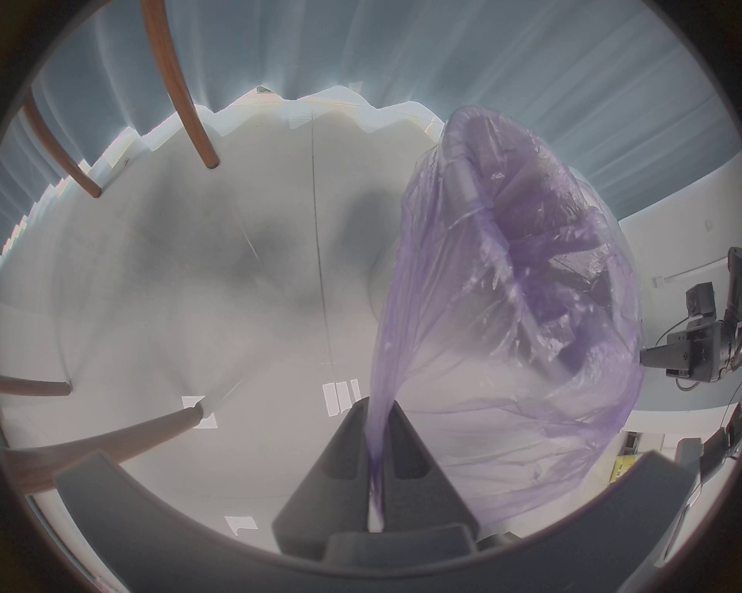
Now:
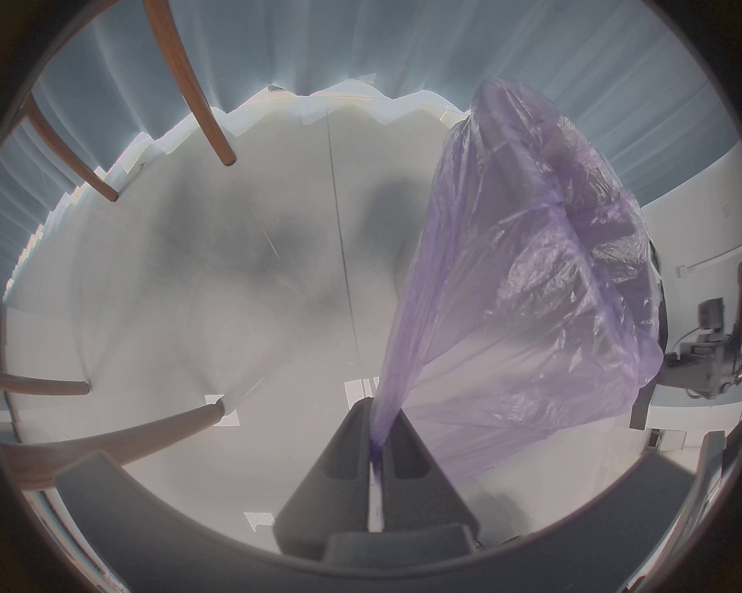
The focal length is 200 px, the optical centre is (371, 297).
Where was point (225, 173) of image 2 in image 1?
[208, 175]
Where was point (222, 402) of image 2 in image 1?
[200, 405]
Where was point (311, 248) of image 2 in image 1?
[289, 255]
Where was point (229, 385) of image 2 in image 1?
[208, 388]
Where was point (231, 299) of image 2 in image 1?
[211, 303]
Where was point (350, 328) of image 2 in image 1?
[325, 333]
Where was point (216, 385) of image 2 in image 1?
[196, 387]
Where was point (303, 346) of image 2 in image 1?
[280, 350]
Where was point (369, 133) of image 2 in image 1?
[352, 142]
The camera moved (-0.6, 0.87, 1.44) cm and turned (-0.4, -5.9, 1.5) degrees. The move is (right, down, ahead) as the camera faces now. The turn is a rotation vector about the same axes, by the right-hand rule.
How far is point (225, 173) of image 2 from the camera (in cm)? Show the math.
Same point in image 1: (208, 175)
Lens distortion: too large to triangulate
Estimated depth ≈ 27.1 cm
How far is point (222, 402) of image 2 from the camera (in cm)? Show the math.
Same point in image 1: (200, 405)
Lens distortion: too large to triangulate
Estimated depth ≈ 21.4 cm
